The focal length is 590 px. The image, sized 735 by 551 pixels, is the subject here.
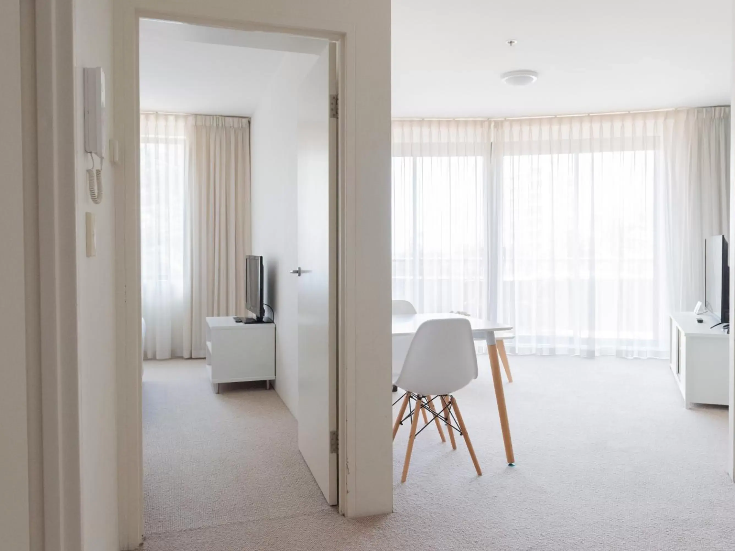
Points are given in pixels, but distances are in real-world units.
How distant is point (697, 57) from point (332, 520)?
13.5 ft

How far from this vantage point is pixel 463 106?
231 inches

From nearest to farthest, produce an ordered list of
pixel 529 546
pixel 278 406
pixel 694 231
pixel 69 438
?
pixel 69 438, pixel 529 546, pixel 278 406, pixel 694 231

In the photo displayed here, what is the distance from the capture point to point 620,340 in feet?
20.5

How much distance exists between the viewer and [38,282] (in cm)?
130

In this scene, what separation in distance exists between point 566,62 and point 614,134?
83.1 inches

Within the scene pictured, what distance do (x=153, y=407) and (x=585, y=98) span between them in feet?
15.4

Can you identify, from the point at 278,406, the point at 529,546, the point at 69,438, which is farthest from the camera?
the point at 278,406

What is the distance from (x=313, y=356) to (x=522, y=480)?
4.10 feet

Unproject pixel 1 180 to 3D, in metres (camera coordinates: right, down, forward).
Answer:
(-0.76, -0.20, 1.23)

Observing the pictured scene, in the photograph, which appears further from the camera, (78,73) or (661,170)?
(661,170)

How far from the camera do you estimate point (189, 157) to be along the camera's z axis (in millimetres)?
6437

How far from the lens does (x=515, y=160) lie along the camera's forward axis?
647cm

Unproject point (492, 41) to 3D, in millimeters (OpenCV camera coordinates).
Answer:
(856, -1604, 4001)

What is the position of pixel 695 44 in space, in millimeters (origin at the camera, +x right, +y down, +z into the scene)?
(2277, -1606, 4024)

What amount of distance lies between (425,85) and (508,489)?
139 inches

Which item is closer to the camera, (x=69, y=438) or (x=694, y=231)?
(x=69, y=438)

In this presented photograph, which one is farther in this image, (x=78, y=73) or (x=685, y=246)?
(x=685, y=246)

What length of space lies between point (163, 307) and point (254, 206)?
1.49 m

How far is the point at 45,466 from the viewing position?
1.31 meters

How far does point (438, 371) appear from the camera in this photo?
2992mm

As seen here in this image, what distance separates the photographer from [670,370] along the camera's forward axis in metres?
5.64

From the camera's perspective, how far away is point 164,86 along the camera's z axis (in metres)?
5.32
